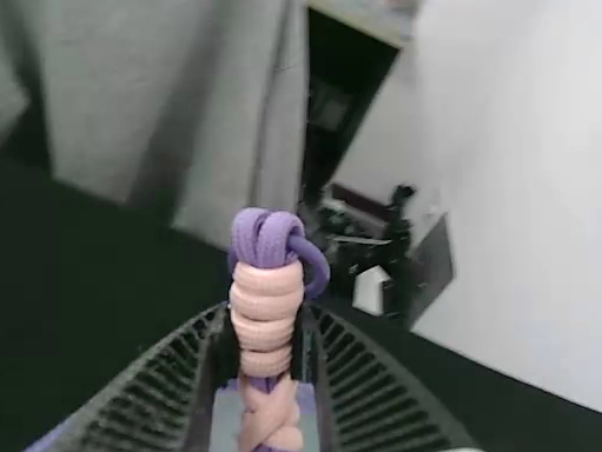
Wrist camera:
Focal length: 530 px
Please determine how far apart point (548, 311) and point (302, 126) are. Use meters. 0.507 meters or so.
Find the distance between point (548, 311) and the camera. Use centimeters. 88.4 centimeters from the camera.
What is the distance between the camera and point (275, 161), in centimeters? I'd say 77.5 centimeters.
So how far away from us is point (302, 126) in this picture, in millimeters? About 773 millimeters.
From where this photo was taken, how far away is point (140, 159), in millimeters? That's 748 millimeters.
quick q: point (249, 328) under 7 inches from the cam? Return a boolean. true
